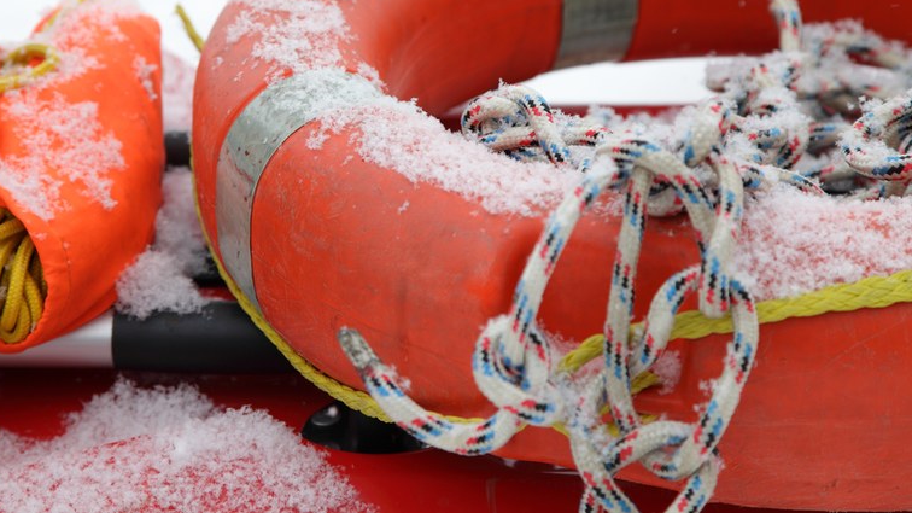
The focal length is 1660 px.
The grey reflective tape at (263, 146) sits 94.3 cm from the camera.
